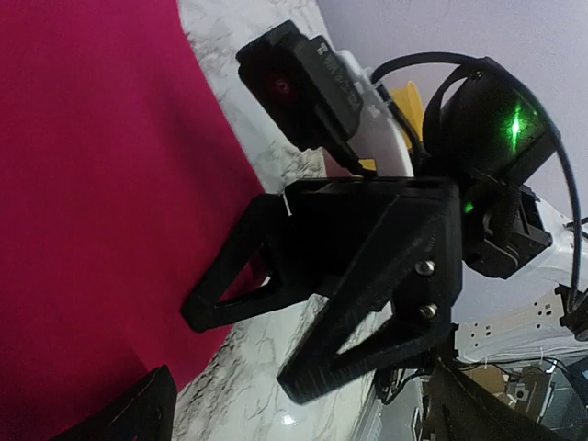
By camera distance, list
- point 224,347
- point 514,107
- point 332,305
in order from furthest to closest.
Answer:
1. point 224,347
2. point 514,107
3. point 332,305

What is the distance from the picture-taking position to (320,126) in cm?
11.8

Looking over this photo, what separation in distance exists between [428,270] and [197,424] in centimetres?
16.7

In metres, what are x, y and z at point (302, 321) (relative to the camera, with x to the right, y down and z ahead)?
(0.003, 0.090, 0.288)

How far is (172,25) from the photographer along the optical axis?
0.169m

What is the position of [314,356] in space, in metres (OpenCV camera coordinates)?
(0.004, 0.039, 0.088)

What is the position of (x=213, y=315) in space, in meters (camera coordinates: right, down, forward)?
(-0.041, 0.042, 0.141)

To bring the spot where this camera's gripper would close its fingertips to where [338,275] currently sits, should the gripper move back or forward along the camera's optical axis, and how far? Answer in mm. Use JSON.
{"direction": "forward", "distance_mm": 74}

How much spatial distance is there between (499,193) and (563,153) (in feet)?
0.163

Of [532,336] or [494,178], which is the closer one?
[494,178]

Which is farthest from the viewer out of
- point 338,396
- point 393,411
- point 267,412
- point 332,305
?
point 393,411

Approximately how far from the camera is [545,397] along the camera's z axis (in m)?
0.602

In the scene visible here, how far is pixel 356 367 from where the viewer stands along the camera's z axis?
0.334 feet

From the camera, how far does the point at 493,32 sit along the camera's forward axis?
423mm

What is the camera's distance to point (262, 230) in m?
0.157

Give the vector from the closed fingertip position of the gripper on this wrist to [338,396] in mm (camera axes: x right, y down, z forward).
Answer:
(45, 149, 238)

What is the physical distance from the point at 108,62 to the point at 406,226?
16.0 centimetres

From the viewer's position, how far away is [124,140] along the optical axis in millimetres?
130

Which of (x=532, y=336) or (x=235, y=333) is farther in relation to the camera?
(x=532, y=336)

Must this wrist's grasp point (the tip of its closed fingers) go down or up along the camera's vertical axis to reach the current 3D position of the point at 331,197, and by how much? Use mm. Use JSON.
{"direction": "up", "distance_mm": 67}

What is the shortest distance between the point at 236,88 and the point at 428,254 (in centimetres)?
21.5

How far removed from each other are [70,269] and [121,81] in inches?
3.79

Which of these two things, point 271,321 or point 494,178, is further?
point 271,321

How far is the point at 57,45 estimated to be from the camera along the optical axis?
9.7 cm

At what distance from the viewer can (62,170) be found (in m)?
0.104

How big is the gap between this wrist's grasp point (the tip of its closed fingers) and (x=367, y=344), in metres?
0.032

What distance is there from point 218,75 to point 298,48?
0.519ft
